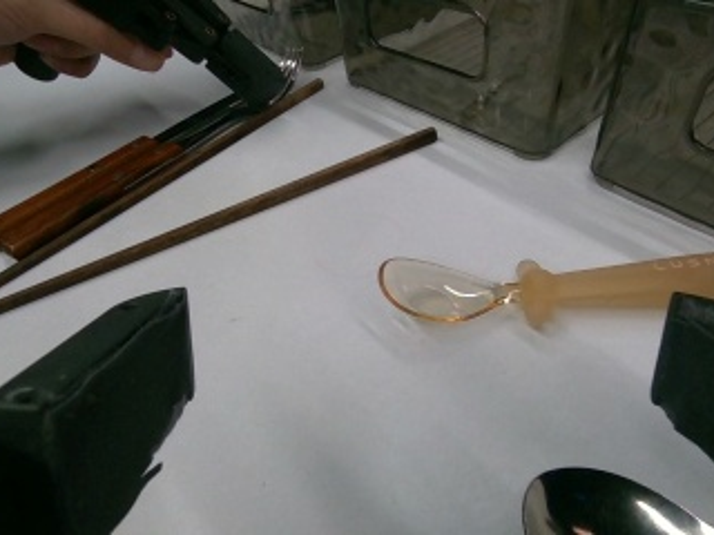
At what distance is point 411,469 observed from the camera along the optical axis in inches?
5.40

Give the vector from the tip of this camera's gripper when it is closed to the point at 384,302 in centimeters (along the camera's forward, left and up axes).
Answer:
(7.0, 0.2, -0.6)

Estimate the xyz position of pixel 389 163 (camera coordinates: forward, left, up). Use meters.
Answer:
(0.244, -0.016, 0.052)

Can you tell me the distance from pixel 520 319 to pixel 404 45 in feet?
0.535

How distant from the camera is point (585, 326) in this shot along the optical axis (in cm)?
16.1

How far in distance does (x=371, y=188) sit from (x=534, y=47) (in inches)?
3.59

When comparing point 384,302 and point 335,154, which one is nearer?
point 384,302

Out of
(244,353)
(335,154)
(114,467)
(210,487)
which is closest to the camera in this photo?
(114,467)

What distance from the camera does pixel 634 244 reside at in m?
0.183

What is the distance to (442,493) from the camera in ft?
0.431

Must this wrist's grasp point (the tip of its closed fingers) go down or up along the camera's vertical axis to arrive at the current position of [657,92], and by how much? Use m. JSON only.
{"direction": "up", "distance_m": 0.070}

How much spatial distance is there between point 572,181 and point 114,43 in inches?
9.13

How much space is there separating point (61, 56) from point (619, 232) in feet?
0.963

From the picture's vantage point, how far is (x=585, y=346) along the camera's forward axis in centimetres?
15.6

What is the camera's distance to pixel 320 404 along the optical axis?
0.156m

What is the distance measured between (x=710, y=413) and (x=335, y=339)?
119 mm

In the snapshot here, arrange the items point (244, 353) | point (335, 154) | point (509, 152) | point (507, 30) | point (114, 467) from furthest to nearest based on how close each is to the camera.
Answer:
point (335, 154)
point (509, 152)
point (507, 30)
point (244, 353)
point (114, 467)

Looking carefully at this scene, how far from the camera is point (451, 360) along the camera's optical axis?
0.160m

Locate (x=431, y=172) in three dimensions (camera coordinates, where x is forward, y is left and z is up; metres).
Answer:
(0.233, -0.036, 0.046)

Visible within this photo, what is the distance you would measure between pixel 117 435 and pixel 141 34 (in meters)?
0.238

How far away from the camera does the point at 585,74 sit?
0.697ft

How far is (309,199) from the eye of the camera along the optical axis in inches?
9.18

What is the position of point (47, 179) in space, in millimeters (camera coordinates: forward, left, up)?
(283, 177, 51)

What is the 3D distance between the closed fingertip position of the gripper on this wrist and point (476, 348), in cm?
6.0

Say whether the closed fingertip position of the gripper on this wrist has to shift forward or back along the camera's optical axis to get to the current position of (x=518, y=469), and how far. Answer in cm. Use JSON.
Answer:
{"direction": "forward", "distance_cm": 2.0}

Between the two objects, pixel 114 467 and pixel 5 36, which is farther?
pixel 5 36

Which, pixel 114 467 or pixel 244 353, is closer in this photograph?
pixel 114 467
